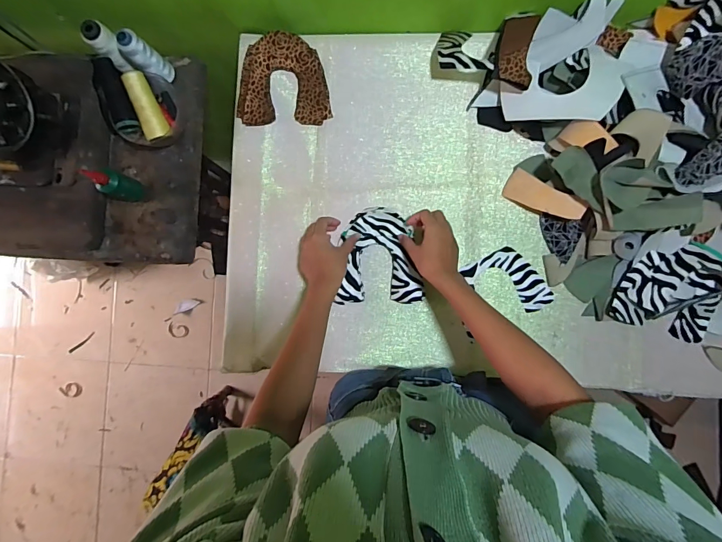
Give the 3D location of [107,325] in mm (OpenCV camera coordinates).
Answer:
(-979, 212, 1464)

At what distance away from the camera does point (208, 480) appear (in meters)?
0.30

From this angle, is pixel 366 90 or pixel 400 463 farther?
pixel 366 90

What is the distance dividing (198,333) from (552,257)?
126.9cm

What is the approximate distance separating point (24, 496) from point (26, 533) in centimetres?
12.4

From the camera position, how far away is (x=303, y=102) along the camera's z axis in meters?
0.68

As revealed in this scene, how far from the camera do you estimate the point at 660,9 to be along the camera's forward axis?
587 mm

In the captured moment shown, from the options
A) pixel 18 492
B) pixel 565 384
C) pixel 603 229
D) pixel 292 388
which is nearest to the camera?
pixel 565 384

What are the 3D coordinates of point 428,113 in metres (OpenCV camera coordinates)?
(0.118, -0.278, 0.667)

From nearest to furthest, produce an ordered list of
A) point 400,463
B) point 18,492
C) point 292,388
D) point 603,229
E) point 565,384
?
point 400,463 < point 565,384 < point 292,388 < point 603,229 < point 18,492

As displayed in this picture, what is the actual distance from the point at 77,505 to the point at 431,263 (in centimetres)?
159.6

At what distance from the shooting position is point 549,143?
631mm

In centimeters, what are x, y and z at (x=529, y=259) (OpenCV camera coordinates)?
(28.6, -1.9, 64.4)

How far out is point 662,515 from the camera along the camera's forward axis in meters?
0.24

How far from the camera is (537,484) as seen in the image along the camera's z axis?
0.794 ft

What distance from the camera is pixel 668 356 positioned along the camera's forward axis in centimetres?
61.4

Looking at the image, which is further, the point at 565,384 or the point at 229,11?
the point at 229,11

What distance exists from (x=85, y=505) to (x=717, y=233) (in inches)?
75.38

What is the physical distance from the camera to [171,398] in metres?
1.43

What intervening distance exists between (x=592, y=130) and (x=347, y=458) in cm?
57.1

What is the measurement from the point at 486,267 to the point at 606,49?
0.40 metres

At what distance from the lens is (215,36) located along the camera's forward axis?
2.357 ft

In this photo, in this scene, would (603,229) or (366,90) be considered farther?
(366,90)
